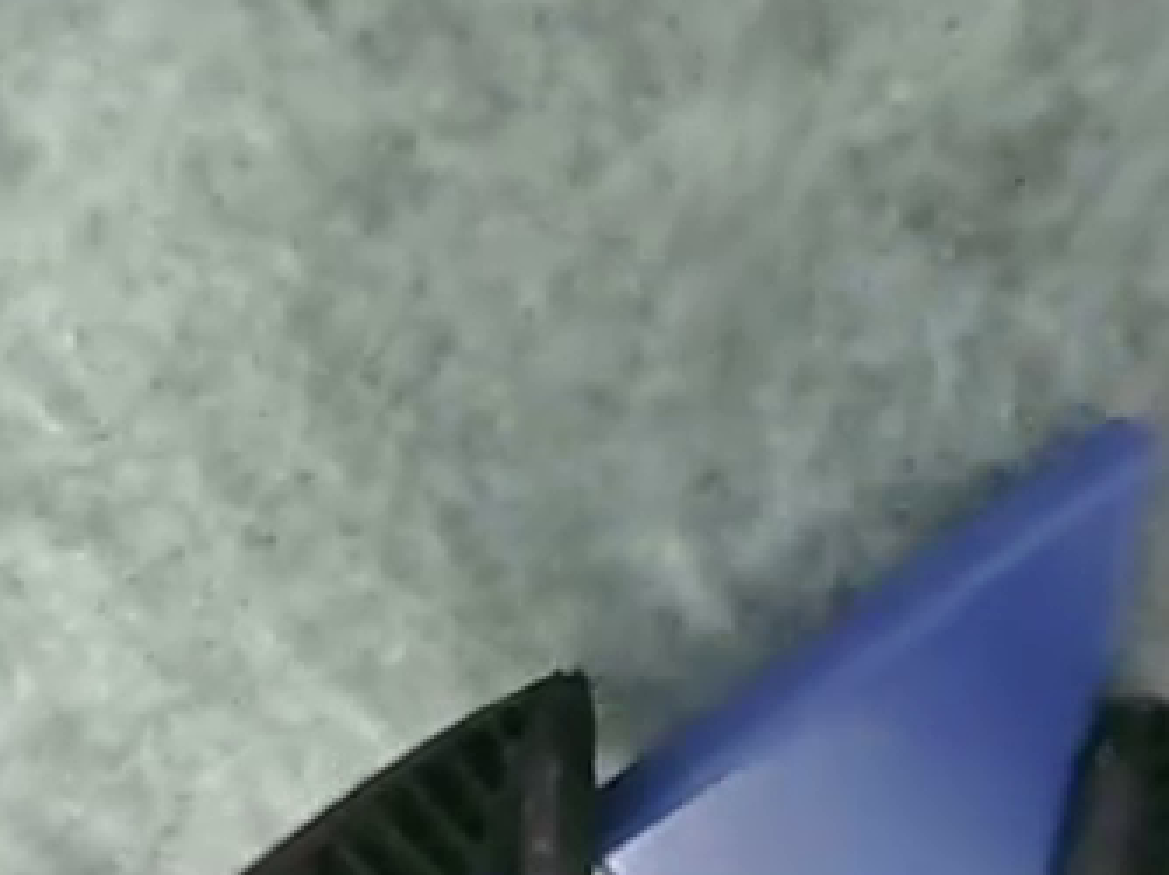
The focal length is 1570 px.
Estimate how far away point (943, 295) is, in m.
0.126
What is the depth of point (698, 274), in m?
0.128
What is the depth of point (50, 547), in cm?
14.2
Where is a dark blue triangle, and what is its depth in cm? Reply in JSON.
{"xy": [915, 775], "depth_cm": 13.2}
